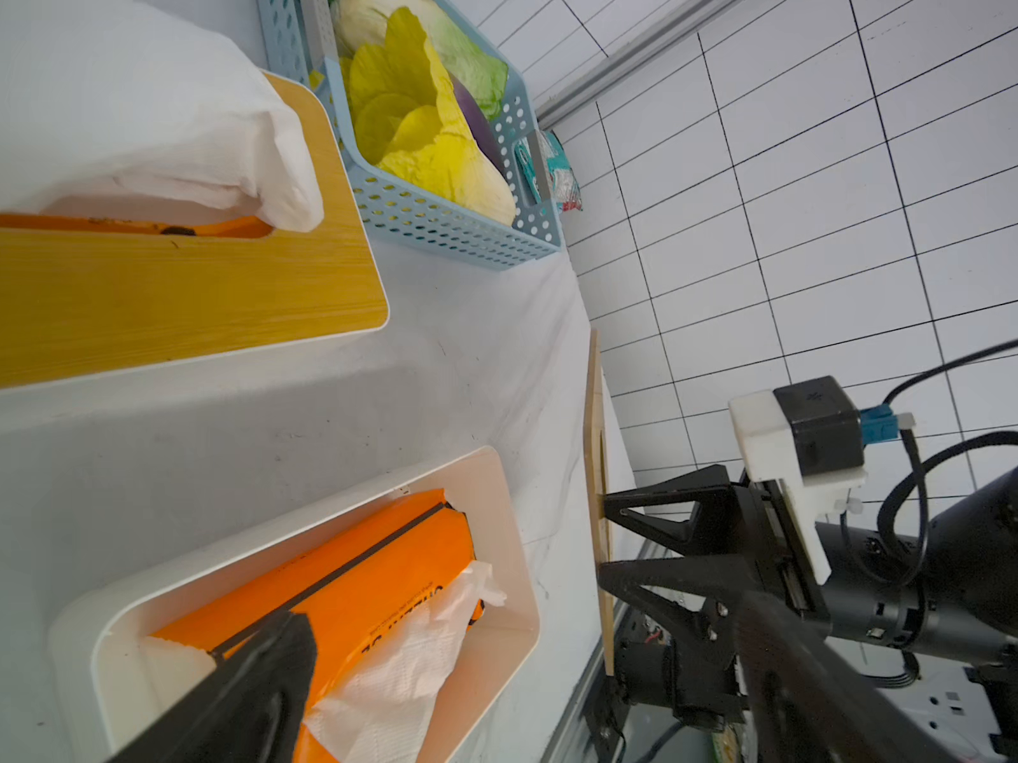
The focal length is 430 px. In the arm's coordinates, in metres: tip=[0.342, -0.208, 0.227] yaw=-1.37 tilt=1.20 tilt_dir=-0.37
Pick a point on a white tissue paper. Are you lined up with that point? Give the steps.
White tissue paper: pixel (371, 719)
Where the gripper would land if lowered vertically: (160, 610)
Offset right in the image ≈ 0.061 m
Offset up in the image ≈ -0.040 m
Image right, in the arm's axes = (cos(yaw), sin(yaw)) = (cos(-1.37), sin(-1.37)) = (0.199, -0.980)
Image up, in the arm's axes = (-sin(yaw), cos(yaw)) = (0.980, 0.199)
Move = offset right × image right + offset up × image up = 0.061 × (0.199, -0.980) + (-0.040) × (0.980, 0.199) = (-0.027, -0.068) m
New position = tip + move = (0.342, -0.208) + (-0.027, -0.068) = (0.315, -0.276) m
Distance to move = √((-0.027)² + (-0.068)²) = 0.073 m
Lined up (within 0.02 m)? 0.073 ≥ 0.02, so no
